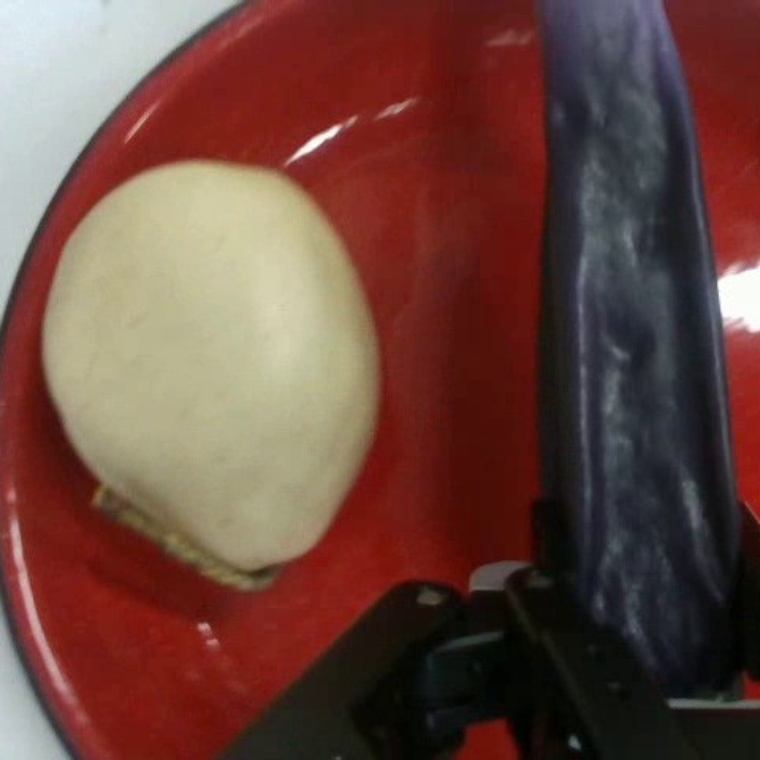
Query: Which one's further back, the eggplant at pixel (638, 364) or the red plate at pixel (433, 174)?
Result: The red plate.
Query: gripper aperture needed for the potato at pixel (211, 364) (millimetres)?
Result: 68 millimetres.
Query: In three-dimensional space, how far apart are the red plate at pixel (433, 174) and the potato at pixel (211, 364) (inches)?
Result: 3.6 inches.
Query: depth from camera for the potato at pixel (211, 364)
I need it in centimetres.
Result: 19.0 centimetres.
